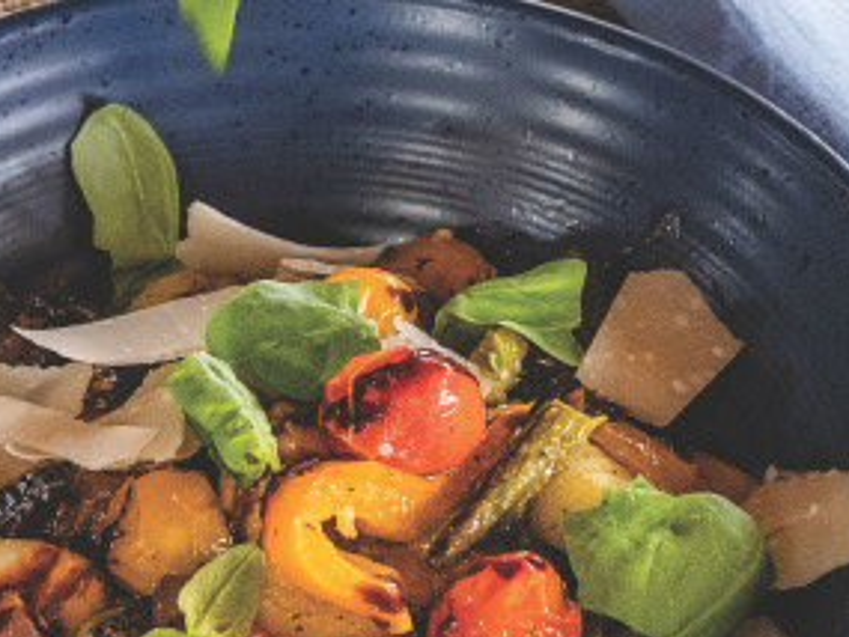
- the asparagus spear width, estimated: 0.008 m.
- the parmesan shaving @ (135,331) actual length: 0.040 m.
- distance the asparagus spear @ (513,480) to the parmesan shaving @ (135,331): 0.075 m.
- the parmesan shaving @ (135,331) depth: 0.466 m.
